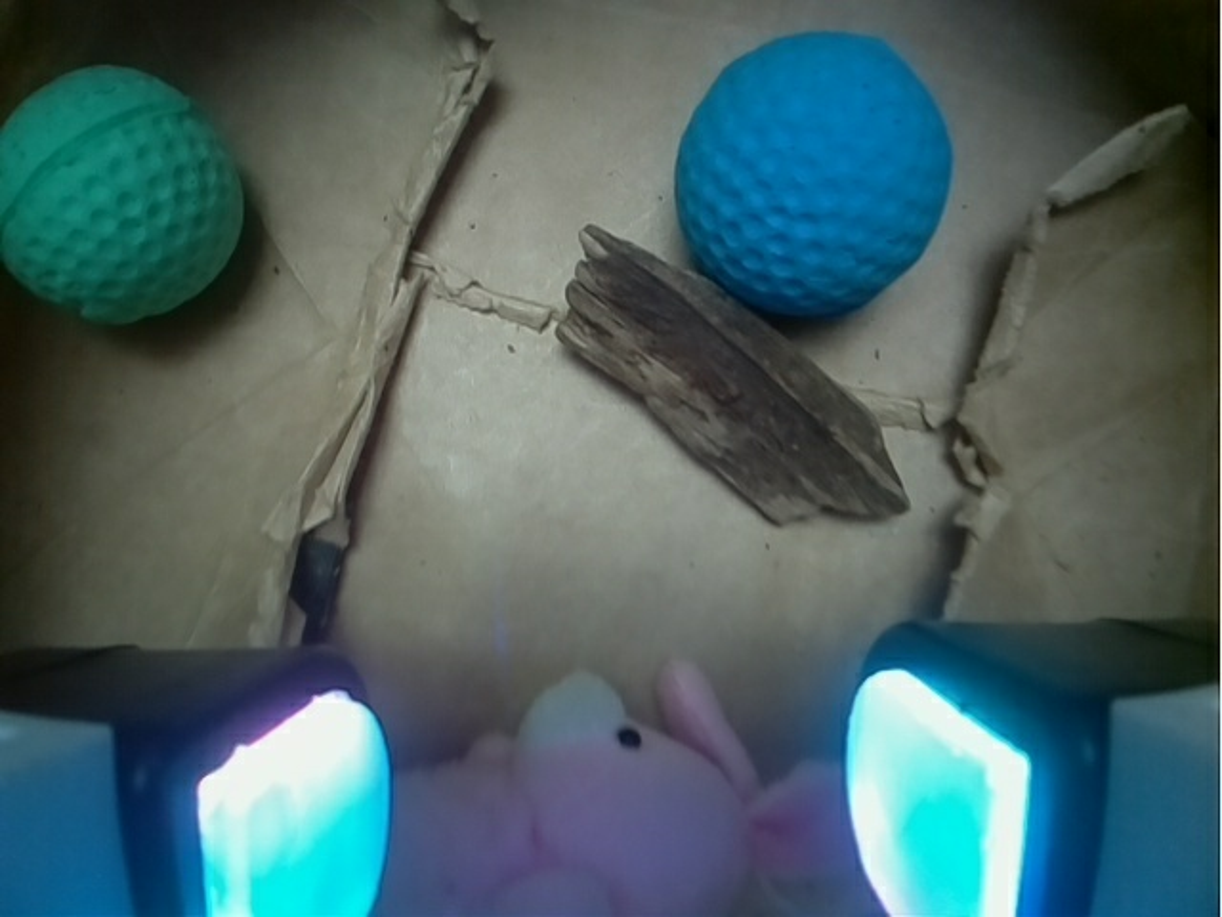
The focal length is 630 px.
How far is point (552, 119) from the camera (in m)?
0.12
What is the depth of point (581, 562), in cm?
11.5
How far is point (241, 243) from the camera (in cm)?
11.6
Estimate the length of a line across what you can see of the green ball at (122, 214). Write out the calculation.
Actual size ≈ 4.0 cm
Endpoints: (122, 67), (122, 323)
Size in pixels = 323 − 67 = 256 px
